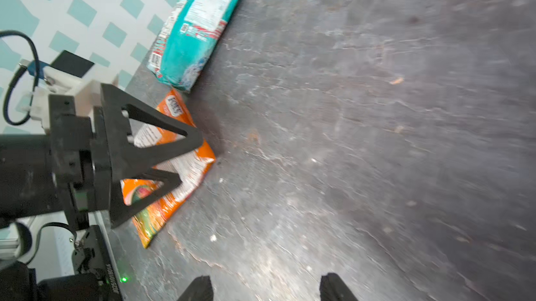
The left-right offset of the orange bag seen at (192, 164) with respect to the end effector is 9 cm left.
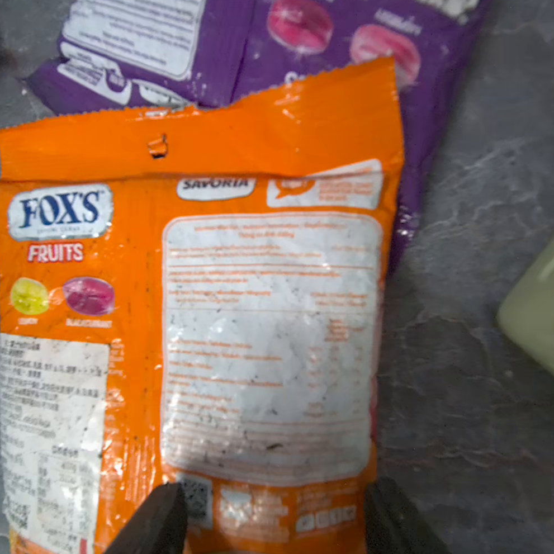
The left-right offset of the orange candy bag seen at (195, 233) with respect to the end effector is 2 cm left.
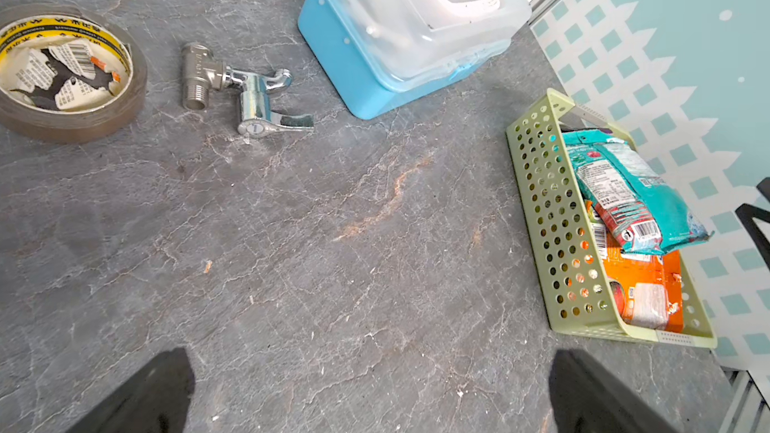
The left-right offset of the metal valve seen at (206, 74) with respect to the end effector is 13 cm left.
